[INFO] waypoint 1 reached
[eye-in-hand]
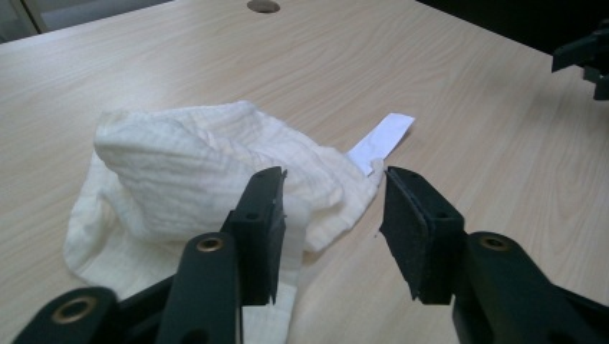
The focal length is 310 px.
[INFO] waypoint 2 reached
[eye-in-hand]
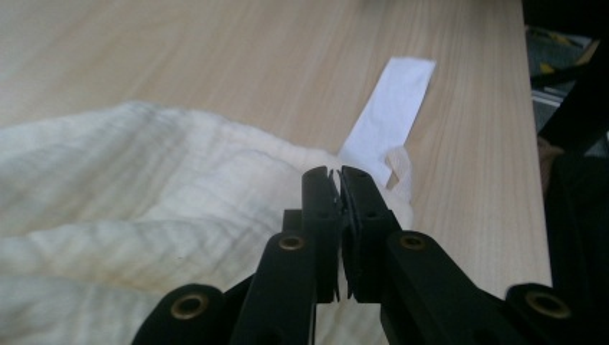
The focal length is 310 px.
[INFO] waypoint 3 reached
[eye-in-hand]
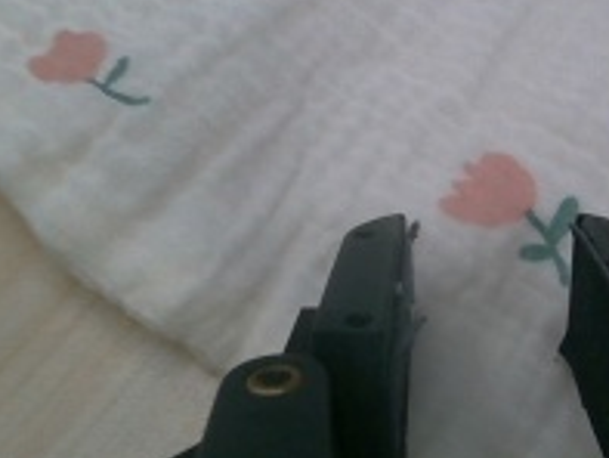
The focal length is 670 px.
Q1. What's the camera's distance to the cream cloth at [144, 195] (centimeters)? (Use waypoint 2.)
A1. 14.4

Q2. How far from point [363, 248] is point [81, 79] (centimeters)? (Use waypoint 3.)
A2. 7.7

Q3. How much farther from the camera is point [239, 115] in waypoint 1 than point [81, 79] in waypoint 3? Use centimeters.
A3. 12.6

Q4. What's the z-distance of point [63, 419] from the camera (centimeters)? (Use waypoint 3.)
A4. 11.0

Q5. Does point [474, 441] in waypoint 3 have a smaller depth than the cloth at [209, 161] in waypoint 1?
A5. yep

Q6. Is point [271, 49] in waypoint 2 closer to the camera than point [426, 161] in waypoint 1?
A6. yep

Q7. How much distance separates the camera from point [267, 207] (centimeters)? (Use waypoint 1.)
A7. 7.7

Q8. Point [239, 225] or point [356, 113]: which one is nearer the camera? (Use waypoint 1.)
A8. point [239, 225]

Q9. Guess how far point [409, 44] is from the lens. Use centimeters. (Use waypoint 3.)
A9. 14.0

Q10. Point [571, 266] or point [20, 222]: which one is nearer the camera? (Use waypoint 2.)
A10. point [20, 222]

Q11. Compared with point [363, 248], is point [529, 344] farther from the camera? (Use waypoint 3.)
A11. yep

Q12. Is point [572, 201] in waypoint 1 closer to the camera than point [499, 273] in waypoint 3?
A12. nope

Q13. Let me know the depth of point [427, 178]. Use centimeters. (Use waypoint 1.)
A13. 27.6

